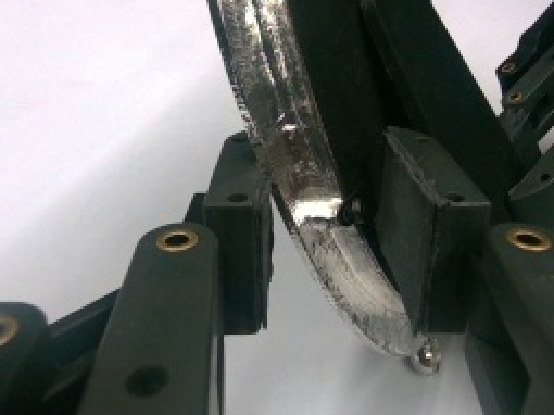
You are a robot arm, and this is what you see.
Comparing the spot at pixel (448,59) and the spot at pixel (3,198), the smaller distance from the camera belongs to the spot at pixel (448,59).
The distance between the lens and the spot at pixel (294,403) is 6.0 inches.
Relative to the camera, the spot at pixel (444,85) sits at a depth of 5.1 inches.
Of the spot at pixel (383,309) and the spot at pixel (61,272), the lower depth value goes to the spot at pixel (383,309).
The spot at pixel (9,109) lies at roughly 9.4 inches from the camera.
